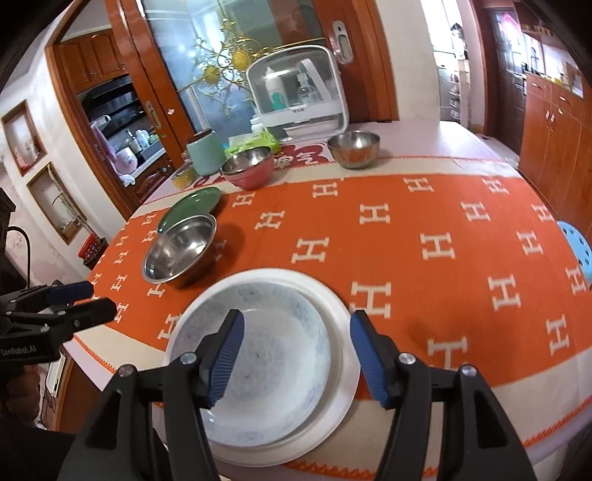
I'm checking: point (169, 254) further than 19 cm from the camera?
yes
I'm checking: point (442, 393) further than 3 cm from the camera?
yes
I'm checking: point (419, 272) further than 40 cm from the camera?
no
I'm checking: point (111, 212) further than 250 cm from the camera?
no
I'm checking: point (262, 155) further than 20 cm from the camera?
yes
